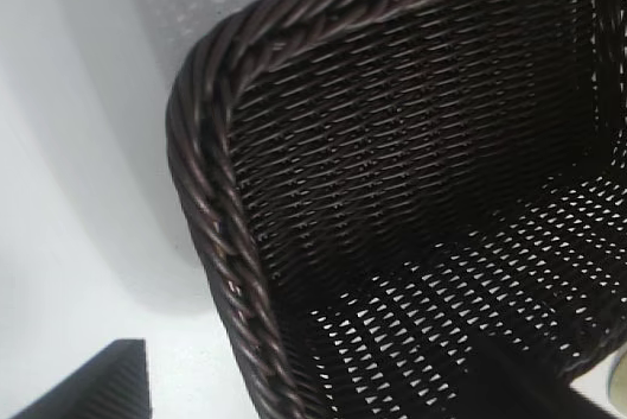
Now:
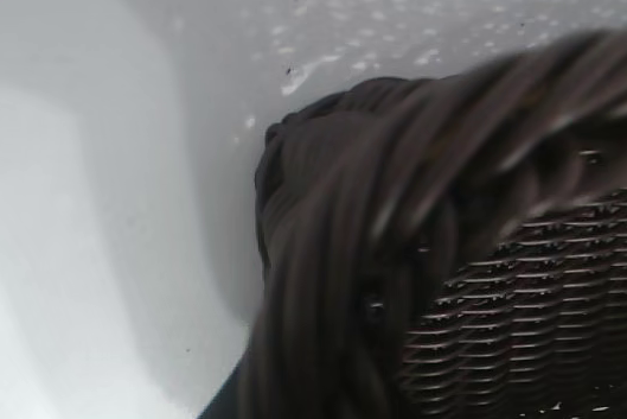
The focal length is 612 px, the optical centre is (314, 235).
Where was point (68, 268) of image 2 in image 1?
[96, 199]
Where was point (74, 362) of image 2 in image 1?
[105, 264]
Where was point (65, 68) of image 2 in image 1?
[86, 68]
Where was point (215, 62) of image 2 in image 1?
[177, 57]
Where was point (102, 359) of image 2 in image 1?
[123, 261]
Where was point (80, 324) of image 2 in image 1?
[107, 237]
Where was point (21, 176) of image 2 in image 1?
[64, 139]
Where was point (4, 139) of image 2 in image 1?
[52, 116]
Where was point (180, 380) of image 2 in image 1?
[176, 275]
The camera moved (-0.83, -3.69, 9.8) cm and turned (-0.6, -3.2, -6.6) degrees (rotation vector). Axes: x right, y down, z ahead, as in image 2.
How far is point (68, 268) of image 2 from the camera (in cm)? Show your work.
Same point in image 1: (96, 199)
Lens distortion: small
Corrected for the turn = (96, 199) rotated by (0.6, 3.2, 6.6) degrees = (139, 171)
Shift in y = 171 − 268 = -97 px
Pixels from centre = 171 − 235 = -64 px
Depth = (focal length × move down − pixels from centre × move ahead) ÷ shift = (612 × (-3.69) − (-64) × 9.8) ÷ (-97) = (-2258.28 − (-627.2)) ÷ (-97) = -1631.08 ÷ (-97) = 16.8 cm
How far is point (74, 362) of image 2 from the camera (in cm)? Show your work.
Same point in image 1: (105, 264)
Lens distortion: small
Corrected for the turn = (105, 264) rotated by (0.6, 3.2, 6.6) degrees = (141, 235)
Shift in y = 235 − 362 = -127 px
Pixels from centre = 235 − 235 = 0 px
Depth = (focal length × move down − pixels from centre × move ahead) ÷ shift = (612 × (-3.69) − 0 × 9.8) ÷ (-127) = (-2258.28 − 0) ÷ (-127) = -2258.28 ÷ (-127) = 17.8 cm
